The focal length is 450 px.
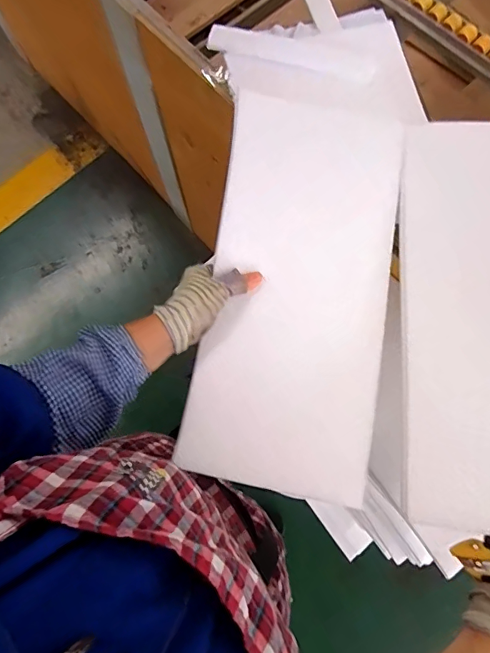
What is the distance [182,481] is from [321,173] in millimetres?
422

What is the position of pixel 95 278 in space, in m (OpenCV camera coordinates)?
(-0.511, -0.162, 1.552)

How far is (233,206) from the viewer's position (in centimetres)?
55.5

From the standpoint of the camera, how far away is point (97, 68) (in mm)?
1529

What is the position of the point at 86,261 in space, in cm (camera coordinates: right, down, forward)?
(-54.6, -22.2, 156.0)

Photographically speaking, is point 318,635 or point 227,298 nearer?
point 227,298

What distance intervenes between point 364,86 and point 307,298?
0.349m

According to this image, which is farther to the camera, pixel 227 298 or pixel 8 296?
pixel 8 296

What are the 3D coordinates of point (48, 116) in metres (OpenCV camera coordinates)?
(-0.741, -0.792, 1.710)

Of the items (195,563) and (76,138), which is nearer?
(195,563)

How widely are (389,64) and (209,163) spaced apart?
1.504 feet

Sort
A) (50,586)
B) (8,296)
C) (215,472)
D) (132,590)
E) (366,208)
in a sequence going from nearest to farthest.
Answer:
(50,586)
(132,590)
(215,472)
(366,208)
(8,296)

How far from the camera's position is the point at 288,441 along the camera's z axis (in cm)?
51.2

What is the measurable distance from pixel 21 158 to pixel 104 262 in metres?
0.645

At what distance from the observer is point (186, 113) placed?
3.150 feet

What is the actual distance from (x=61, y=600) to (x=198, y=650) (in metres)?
0.078

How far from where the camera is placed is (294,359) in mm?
526

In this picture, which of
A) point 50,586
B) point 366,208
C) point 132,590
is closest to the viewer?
point 50,586

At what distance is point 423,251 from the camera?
2.280 feet

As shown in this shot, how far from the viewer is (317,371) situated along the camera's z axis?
0.524 metres

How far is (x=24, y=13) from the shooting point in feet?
4.931

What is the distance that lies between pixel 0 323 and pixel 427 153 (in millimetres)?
1412

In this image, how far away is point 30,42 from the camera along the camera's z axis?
159.1cm
